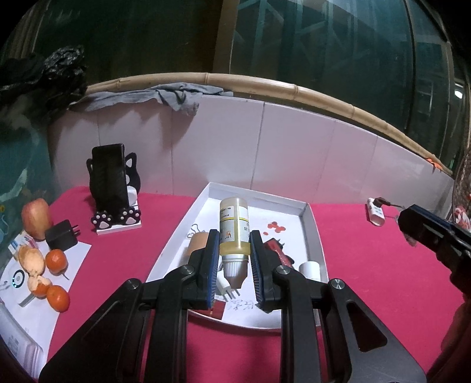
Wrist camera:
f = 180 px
1. how wide is the white cap @ (234,264), more than 1 inch? (yes/no)
No
2. Okay, the white cap @ (234,264) versus the tan roll @ (198,241): which one's closer to the camera?
The white cap
3. Which of the two, the cat phone stand @ (115,181) or the white tray @ (301,239), is further from the camera?
The white tray
